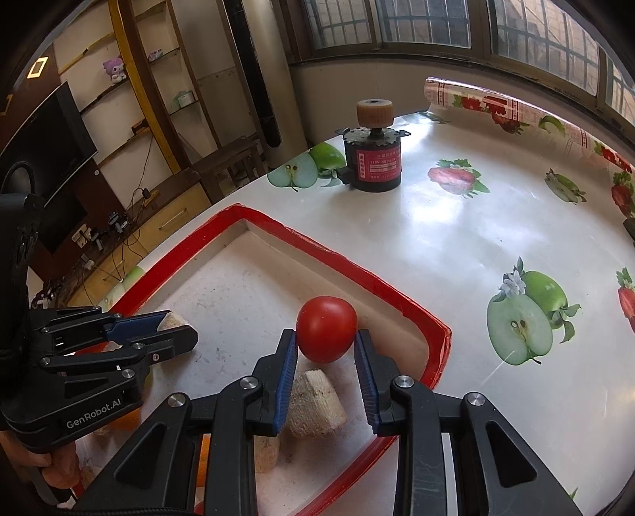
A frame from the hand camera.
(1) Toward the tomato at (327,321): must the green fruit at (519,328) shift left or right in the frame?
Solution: left
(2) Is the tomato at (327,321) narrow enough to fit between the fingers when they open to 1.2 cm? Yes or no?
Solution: no
